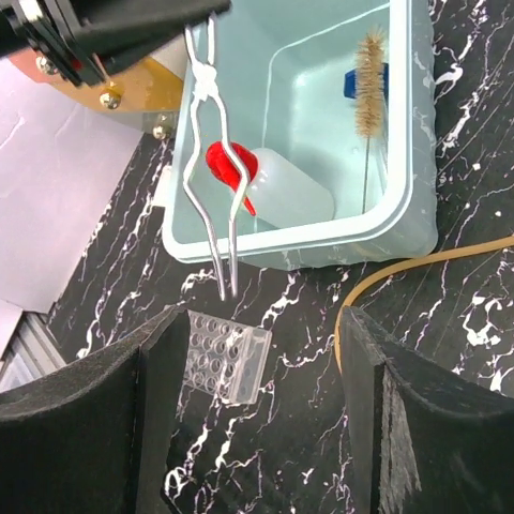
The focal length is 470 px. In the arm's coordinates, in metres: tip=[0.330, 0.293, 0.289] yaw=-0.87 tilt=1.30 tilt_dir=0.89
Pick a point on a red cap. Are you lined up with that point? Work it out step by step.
Red cap: at (223, 168)
Spot straight below the gripper: (478, 385)
Offset right in the image ≈ -0.129 m
Offset up in the image ≈ 0.163 m
Image right, in the arm's axes = (cos(yaw), sin(yaw)) = (cos(-0.87), sin(-0.87)) = (0.645, -0.764)
Image up, in the arm's axes = (-sin(yaw), cos(yaw)) = (0.764, 0.645)
Move = offset right × image right + offset up × image up = -0.129 × (0.645, -0.764) + 0.163 × (0.764, 0.645) = (0.041, 0.204) m
New position = tip + move = (0.330, 0.293) + (0.041, 0.204) = (0.371, 0.497) m
Length of the move = √(0.041² + 0.204²) = 0.208 m
Lined up (within 0.02 m)? 0.208 ≥ 0.02, so no
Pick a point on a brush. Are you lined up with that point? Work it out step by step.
Brush: at (368, 106)
Spot straight below the gripper: (478, 385)
Offset right in the image ≈ -0.042 m
Offset up in the image ≈ 0.243 m
Image right, in the arm's axes = (cos(yaw), sin(yaw)) = (cos(-0.87), sin(-0.87)) = (0.645, -0.764)
Image up, in the arm's axes = (-sin(yaw), cos(yaw)) = (0.764, 0.645)
Move = offset right × image right + offset up × image up = -0.042 × (0.645, -0.764) + 0.243 × (0.764, 0.645) = (0.159, 0.189) m
New position = tip + move = (0.330, 0.293) + (0.159, 0.189) = (0.489, 0.482) m
Length of the move = √(0.159² + 0.189²) = 0.247 m
Lined up (within 0.02 m)? 0.247 ≥ 0.02, so no
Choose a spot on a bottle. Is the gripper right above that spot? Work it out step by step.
Bottle: at (289, 200)
Spot straight below the gripper: (478, 385)
Offset right in the image ≈ -0.120 m
Offset up in the image ≈ 0.165 m
Image right, in the arm's axes = (cos(yaw), sin(yaw)) = (cos(-0.87), sin(-0.87)) = (0.645, -0.764)
Image up, in the arm's axes = (-sin(yaw), cos(yaw)) = (0.764, 0.645)
Move = offset right × image right + offset up × image up = -0.120 × (0.645, -0.764) + 0.165 × (0.764, 0.645) = (0.049, 0.198) m
New position = tip + move = (0.330, 0.293) + (0.049, 0.198) = (0.379, 0.491) m
Length of the move = √(0.049² + 0.198²) = 0.204 m
Lined up (within 0.02 m)? 0.204 ≥ 0.02, so no
